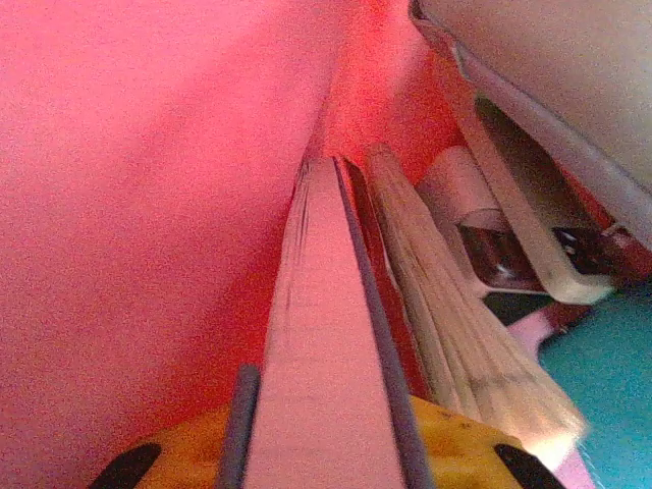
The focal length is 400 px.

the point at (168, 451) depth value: 61 millimetres
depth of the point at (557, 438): 86 millimetres
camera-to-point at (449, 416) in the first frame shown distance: 72 millimetres
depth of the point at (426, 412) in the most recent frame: 74 millimetres
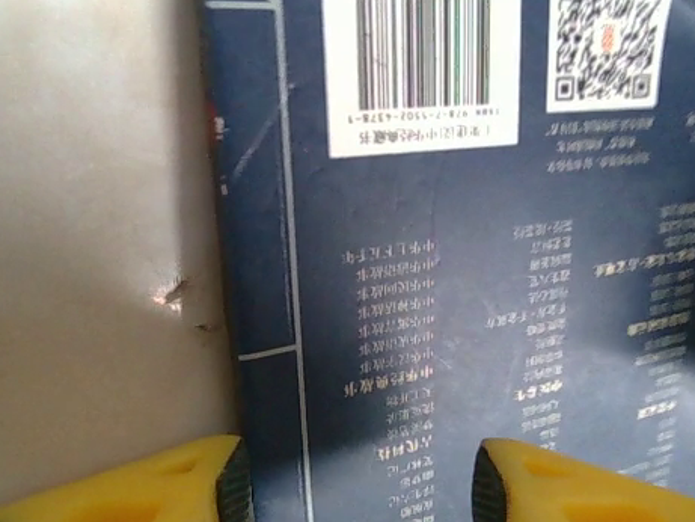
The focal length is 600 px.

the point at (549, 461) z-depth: 81 millimetres
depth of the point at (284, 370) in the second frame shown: 87 millimetres
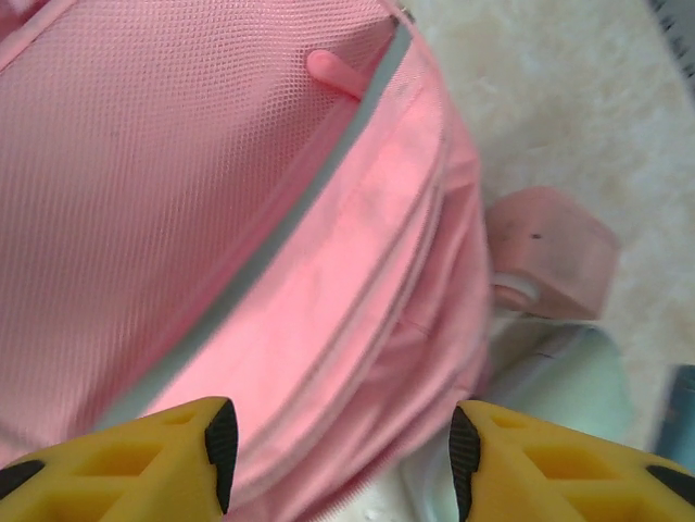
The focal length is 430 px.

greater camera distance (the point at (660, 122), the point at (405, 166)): The point at (660, 122)
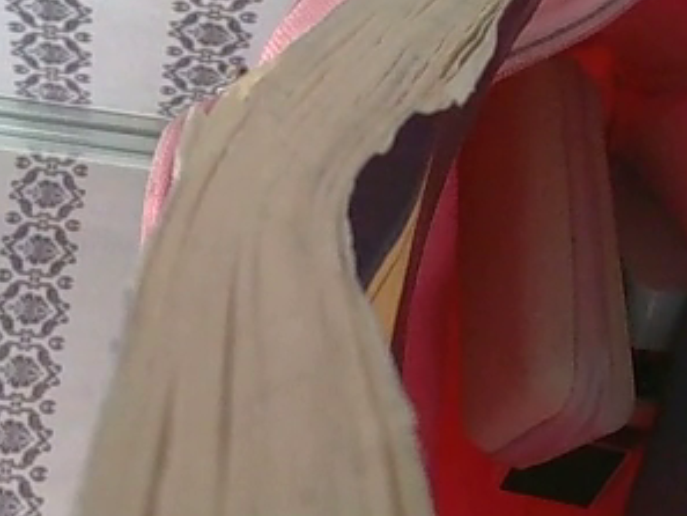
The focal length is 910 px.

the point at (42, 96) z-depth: 859 millimetres
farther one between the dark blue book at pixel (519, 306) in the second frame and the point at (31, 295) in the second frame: The dark blue book at pixel (519, 306) in the second frame
